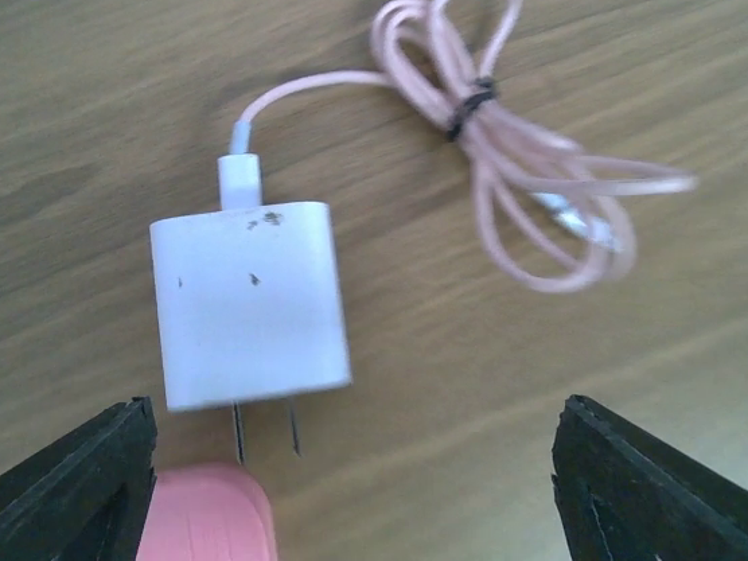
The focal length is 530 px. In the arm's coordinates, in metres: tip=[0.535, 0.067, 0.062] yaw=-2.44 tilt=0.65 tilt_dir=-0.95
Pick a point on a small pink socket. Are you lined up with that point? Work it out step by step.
Small pink socket: pixel (197, 518)
Going straight down, the gripper lands at: (342, 407)
Offset right in the picture ≈ -0.033 m
Offset up in the picture ≈ -0.022 m
Picture right, in the arm's axes = (cos(yaw), sin(yaw)) = (cos(-2.44), sin(-2.44)) = (-0.764, -0.645)
Picture up, in the arm's axes = (-sin(yaw), cos(yaw)) = (0.645, -0.764)
Move = offset right × picture right + offset up × picture up = -0.033 × (-0.764, -0.645) + (-0.022) × (0.645, -0.764) = (0.011, 0.038) m
Goal = tip + move = (0.535, 0.067) + (0.011, 0.038) = (0.546, 0.105) m
Length of the move = √(0.011² + 0.038²) = 0.040 m
Lined up (within 0.02 m)? 0.040 ≥ 0.02, so no
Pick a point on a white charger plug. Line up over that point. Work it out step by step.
White charger plug: pixel (250, 306)
Going straight down, the gripper lands at: (342, 407)
Offset right in the picture ≈ -0.021 m
Offset up in the picture ≈ 0.024 m
Picture right, in the arm's axes = (cos(yaw), sin(yaw)) = (cos(-2.44), sin(-2.44)) = (-0.764, -0.645)
Picture up, in the arm's axes = (-sin(yaw), cos(yaw)) = (0.645, -0.764)
Move = offset right × picture right + offset up × picture up = -0.021 × (-0.764, -0.645) + 0.024 × (0.645, -0.764) = (0.032, -0.005) m
Goal = tip + move = (0.535, 0.067) + (0.032, -0.005) = (0.567, 0.062) m
Length of the move = √(0.032² + (-0.005)²) = 0.032 m
Lined up before the move (within 0.02 m)? 0.032 ≥ 0.02, so no
